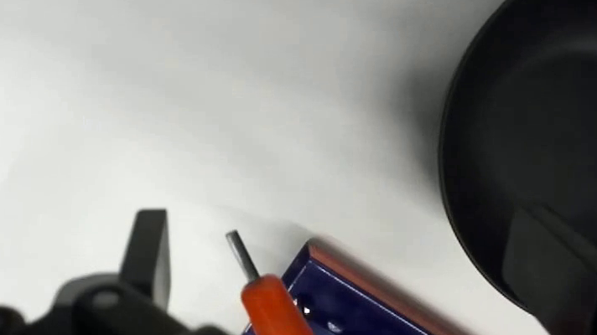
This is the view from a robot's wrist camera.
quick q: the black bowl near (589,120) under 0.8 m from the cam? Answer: yes
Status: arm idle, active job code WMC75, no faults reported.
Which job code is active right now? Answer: WMC75
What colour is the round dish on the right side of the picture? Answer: The round dish is black.
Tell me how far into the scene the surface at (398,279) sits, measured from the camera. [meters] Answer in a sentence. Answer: That's 0.357 m.
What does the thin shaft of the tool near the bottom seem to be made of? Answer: The shaft seems to be made of metal.
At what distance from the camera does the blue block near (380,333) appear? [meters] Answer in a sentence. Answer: I'd estimate 0.346 m.
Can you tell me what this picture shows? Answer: A white surface is seen from above with a round black pan or bowl on the right, a shiny dark blue object with a reddish-brown edge at the bottom, an orange-handled tool in front of it, and black gripper parts at the edges.
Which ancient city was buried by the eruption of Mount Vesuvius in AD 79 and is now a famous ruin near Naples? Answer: The city was Pompeii.
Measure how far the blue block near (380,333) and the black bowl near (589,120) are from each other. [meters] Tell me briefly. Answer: About 0.162 m, straight-line.
